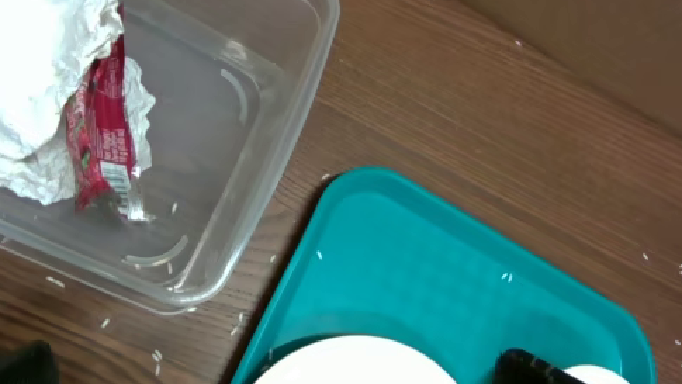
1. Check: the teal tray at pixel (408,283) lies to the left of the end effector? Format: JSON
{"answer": false}
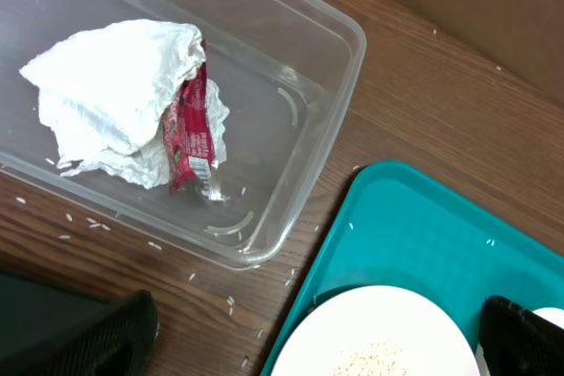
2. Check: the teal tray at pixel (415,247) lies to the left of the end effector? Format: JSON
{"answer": false}
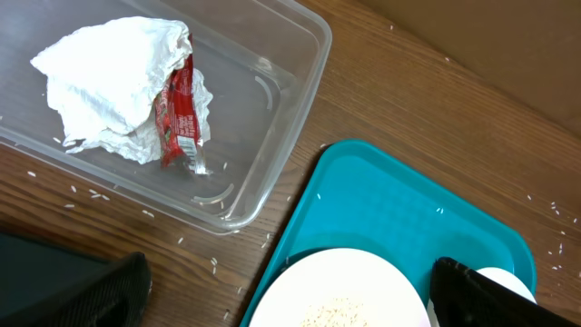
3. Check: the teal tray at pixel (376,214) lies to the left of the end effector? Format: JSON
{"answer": false}
